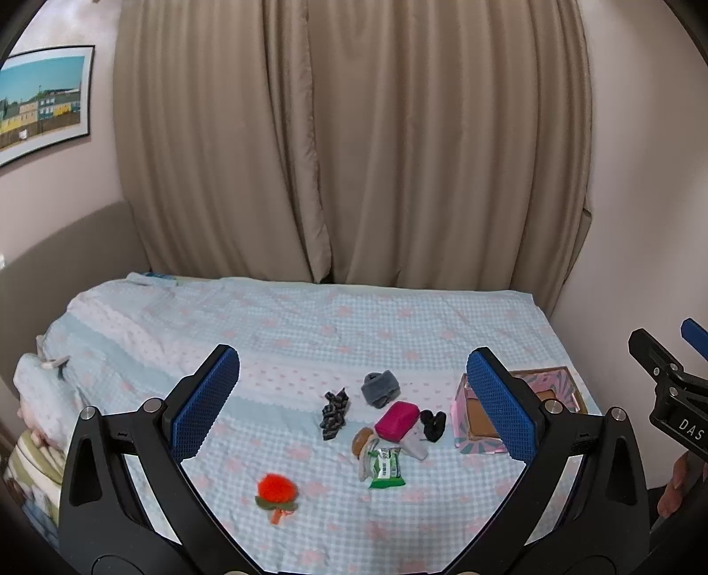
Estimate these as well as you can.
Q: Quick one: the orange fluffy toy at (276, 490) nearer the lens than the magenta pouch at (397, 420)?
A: Yes
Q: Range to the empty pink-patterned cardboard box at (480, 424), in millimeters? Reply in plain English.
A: The distance between the lens and the empty pink-patterned cardboard box at (480, 424) is 535 mm.
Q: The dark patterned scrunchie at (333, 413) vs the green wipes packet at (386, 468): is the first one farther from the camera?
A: Yes
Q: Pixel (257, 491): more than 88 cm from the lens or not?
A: No
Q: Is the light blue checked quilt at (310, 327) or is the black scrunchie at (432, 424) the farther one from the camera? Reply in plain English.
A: Checking the light blue checked quilt at (310, 327) against the black scrunchie at (432, 424), the farther from the camera turns out to be the light blue checked quilt.
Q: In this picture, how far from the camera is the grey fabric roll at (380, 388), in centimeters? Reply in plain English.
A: The estimated depth of the grey fabric roll at (380, 388) from the camera is 60.6 cm.
